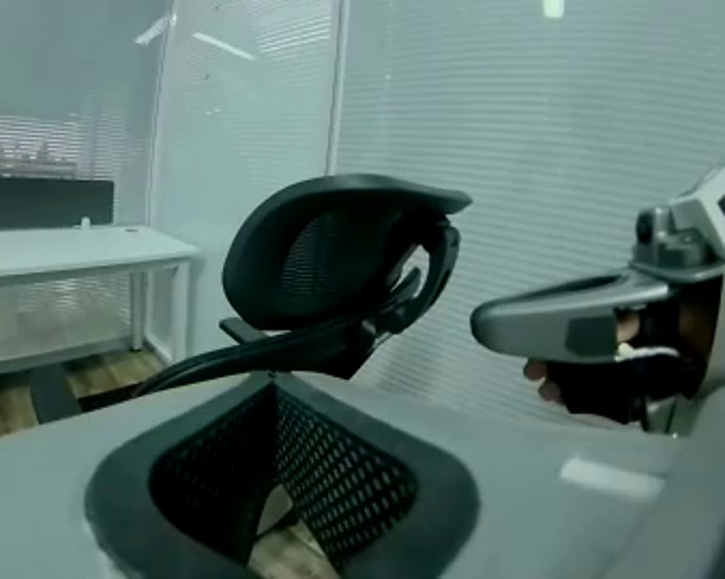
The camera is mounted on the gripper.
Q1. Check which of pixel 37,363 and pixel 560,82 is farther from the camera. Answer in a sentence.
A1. Pixel 37,363 is the farther one.

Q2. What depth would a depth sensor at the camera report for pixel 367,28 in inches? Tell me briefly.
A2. About 31.9 inches from the camera.

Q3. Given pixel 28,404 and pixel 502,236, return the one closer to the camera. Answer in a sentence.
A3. Pixel 502,236 is nearer.

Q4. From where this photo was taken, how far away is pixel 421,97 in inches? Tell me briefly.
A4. 31.8 inches, roughly.

